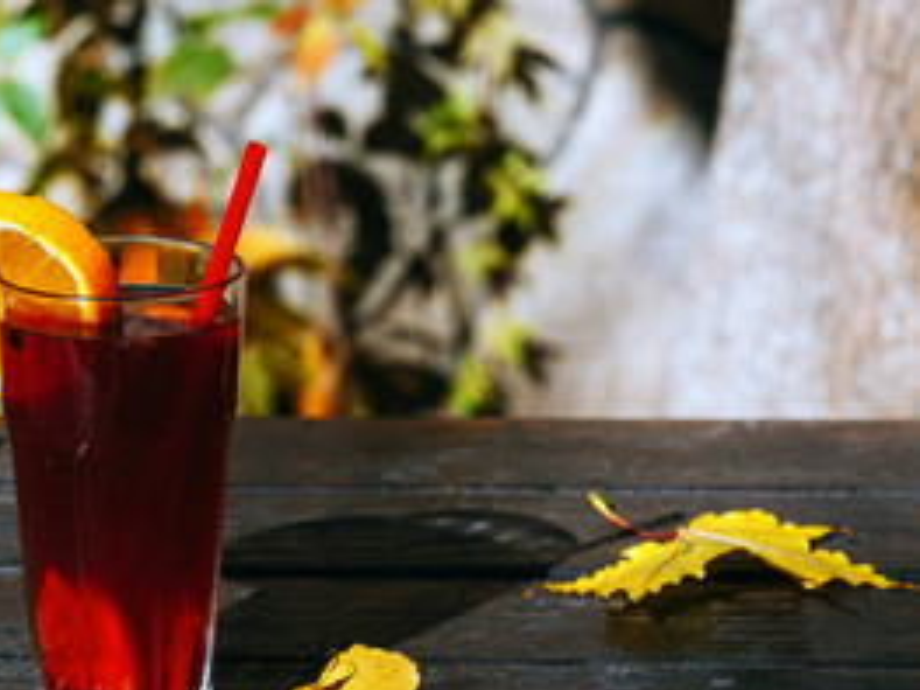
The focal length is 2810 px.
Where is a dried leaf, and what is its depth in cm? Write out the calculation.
Location: (722, 541)
Edge pixels: (547, 586), (911, 586)
Span in pixels = 911 - 547 = 364 px
Real span ≈ 12.4 cm
Distance = focal length × real span / span in pixels = 2810 × 12.4 / 364 = 95.7 cm
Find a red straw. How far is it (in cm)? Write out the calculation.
Location: (229, 236)
Edge pixels: (201, 327), (257, 145)
Span in pixels = √((257 - 201)² + (327 - 145)²) = 190 px
Real span ≈ 5.7 cm
Distance = focal length × real span / span in pixels = 2810 × 5.7 / 190 = 84.3 cm
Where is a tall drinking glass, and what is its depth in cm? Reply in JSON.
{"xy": [124, 488], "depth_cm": 84.1}
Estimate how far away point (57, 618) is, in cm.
85.9
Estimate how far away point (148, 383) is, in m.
0.831
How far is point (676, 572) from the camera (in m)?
0.945
